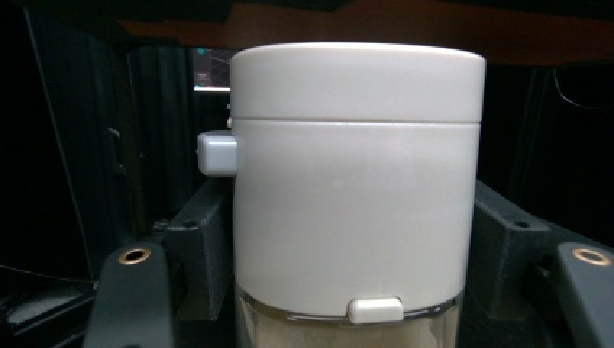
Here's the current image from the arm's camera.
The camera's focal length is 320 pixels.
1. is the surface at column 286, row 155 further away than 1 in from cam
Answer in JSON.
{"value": true}
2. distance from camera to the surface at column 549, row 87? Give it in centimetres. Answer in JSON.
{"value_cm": 109.1}
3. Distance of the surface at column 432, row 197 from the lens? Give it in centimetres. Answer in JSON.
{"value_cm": 6.6}
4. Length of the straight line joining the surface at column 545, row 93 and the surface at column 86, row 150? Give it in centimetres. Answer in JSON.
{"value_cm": 168.3}
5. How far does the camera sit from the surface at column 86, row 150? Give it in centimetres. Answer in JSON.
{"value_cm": 118.8}
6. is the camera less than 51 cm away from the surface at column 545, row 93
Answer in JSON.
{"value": false}
